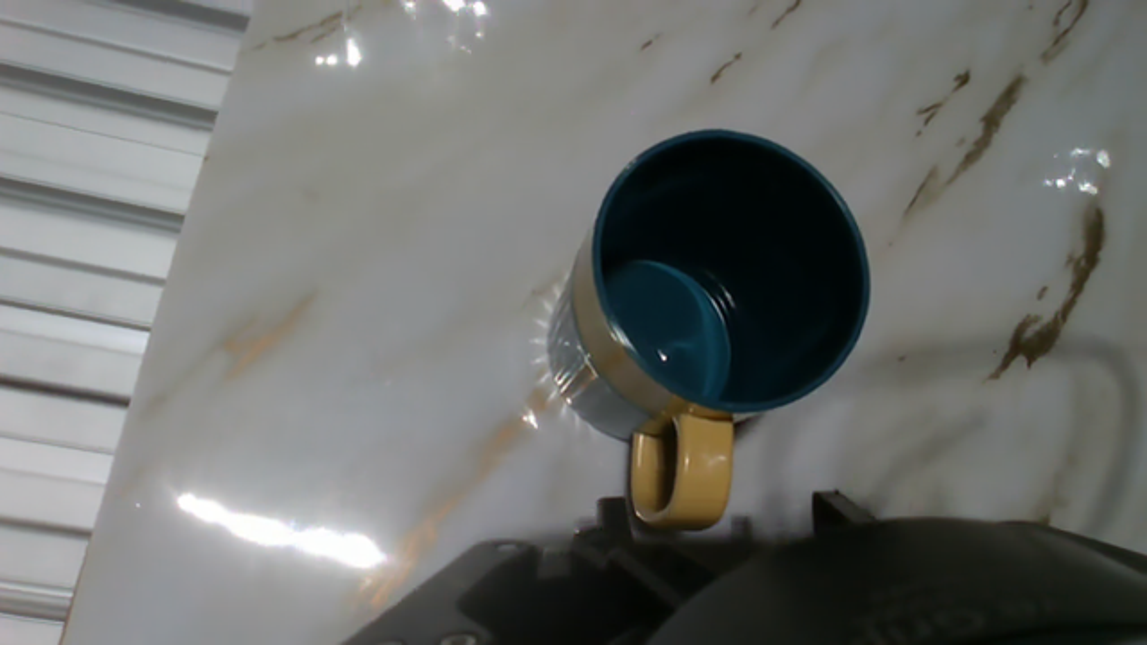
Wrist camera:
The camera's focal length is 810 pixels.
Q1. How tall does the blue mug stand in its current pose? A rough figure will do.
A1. 103 millimeters

